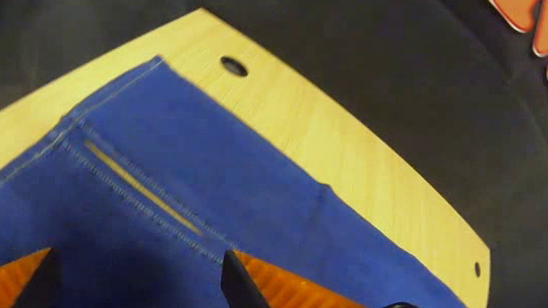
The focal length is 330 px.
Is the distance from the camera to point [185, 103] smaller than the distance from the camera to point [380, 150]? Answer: Yes
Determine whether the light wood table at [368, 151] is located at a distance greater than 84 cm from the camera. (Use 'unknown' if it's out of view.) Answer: No
